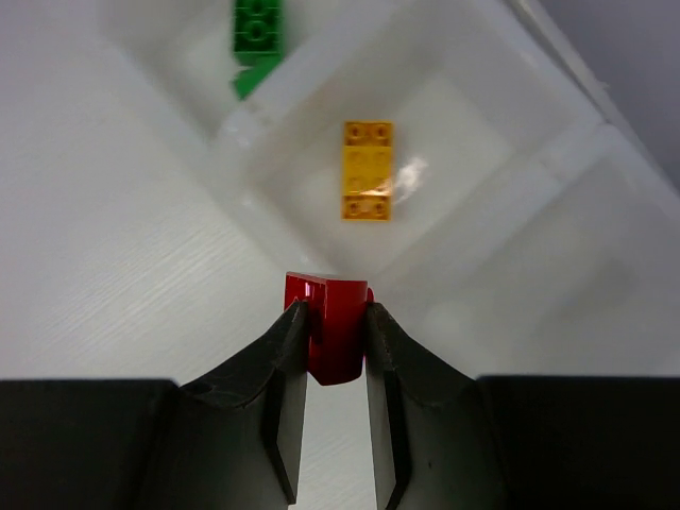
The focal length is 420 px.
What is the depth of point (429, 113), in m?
0.281
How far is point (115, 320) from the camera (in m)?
0.301
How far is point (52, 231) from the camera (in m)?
0.304
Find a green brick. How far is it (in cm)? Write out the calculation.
Position in the image: (258, 18)
Opposite edges: (234, 32), (282, 32)
Size in pixels = 282 − 234 = 48 px
Real size ≈ 3.1 cm
Depth = focal length × real size ÷ size in pixels = 420 × 3.1 ÷ 48 = 27.1 cm
